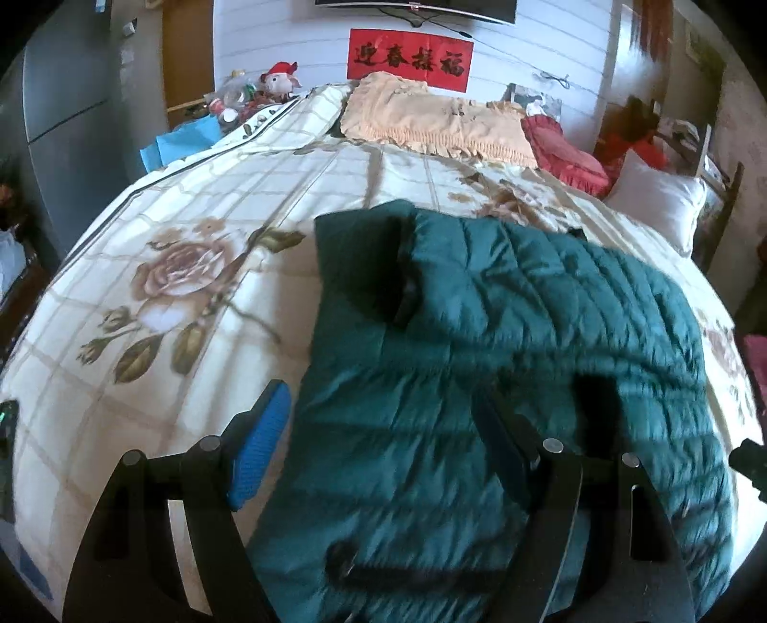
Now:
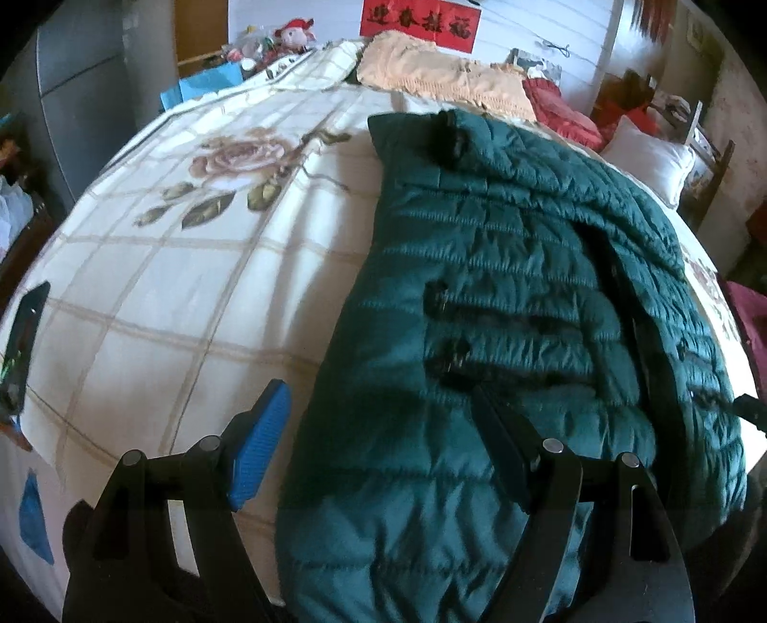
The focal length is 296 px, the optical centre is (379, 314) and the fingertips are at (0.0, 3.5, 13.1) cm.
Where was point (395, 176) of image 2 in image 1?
[324, 343]
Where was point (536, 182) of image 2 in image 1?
[521, 349]
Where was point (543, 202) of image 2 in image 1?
[531, 362]
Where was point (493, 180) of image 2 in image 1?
[459, 346]
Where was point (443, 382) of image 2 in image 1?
out of view
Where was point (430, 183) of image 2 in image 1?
[367, 356]
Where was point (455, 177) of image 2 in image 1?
[403, 344]
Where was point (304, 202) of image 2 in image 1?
[225, 365]
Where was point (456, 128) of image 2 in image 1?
[409, 263]
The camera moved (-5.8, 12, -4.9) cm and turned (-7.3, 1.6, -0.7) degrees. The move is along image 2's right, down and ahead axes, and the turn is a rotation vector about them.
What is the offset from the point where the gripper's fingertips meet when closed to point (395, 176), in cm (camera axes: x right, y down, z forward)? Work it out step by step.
In image 1: (324, 343)
Lens distortion: too large to triangulate
Depth by eye ~ 25.1 cm
Right of the camera ~ 1.5 cm
Down from the camera ~ -12.7 cm
Offset = (right, down, depth) - fingertips = (1.5, -12.7, 25.1) - (0.0, 3.5, 13.1) = (1.5, -16.2, 12.0) cm
Between the fingers? no
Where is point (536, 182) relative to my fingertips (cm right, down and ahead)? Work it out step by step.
In image 1: (521, 349)
Lens distortion: too large to triangulate
Depth by eye ~ 22.3 cm
Right of the camera ~ 14.3 cm
Down from the camera ~ -12.0 cm
Offset = (right, down, depth) - fingertips = (14.3, -12.0, 22.3) - (0.0, 3.5, 13.1) = (14.3, -15.5, 9.2) cm
Between the fingers? no
